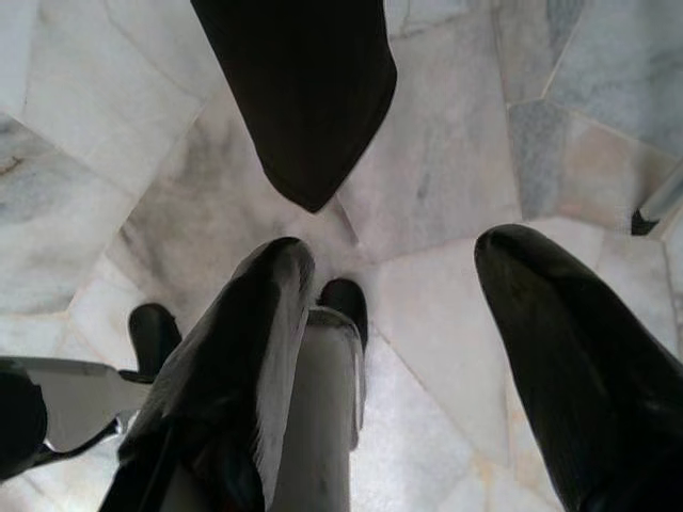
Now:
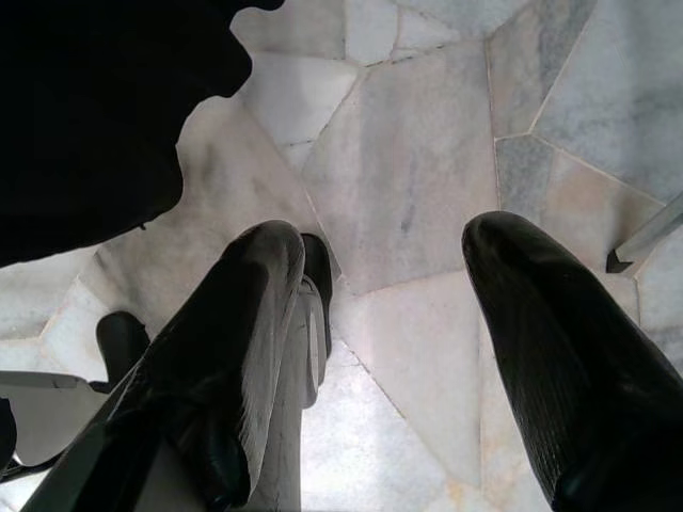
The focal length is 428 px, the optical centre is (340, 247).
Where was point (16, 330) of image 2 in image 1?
[45, 305]
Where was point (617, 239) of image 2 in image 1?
[640, 199]
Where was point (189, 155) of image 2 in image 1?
[209, 130]
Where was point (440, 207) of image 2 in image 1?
[455, 174]
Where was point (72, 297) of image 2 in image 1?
[97, 272]
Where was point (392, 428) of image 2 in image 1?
[414, 400]
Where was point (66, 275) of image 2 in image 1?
[93, 250]
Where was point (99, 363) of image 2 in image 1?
[125, 340]
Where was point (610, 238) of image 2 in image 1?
[633, 198]
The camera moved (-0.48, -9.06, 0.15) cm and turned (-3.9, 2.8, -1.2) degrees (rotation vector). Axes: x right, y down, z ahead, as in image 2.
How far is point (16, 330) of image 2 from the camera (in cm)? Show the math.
Match in image 1: (45, 305)
Lens distortion: small
With the camera's turn undone = (45, 305) rotated by (3.9, -2.8, 1.2) degrees = (14, 271)
Parallax in y = 271 - 330 = -59 px
Pixels from centre = 271 - 247 = 24 px
Depth = (focal length × move down - pixels from centre × move ahead) / parallax = (428 × (-9.06) - 24 × 0.15) / (-59) = (-3877.68 - 3.6) / (-59) = -3881.28 / (-59) = 65.8 cm
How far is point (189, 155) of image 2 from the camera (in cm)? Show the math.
Match in image 1: (209, 130)
Lens distortion: small
With the camera's turn undone = (209, 130) rotated by (3.9, -2.8, 1.2) degrees = (186, 93)
Parallax in y = 93 - 155 = -62 px
Pixels from centre = 93 - 247 = -154 px
Depth = (focal length × move down - pixels from centre × move ahead) / parallax = (428 × (-9.06) - (-154) × 0.15) / (-62) = (-3877.68 - (-23.1)) / (-62) = -3854.58 / (-62) = 62.2 cm
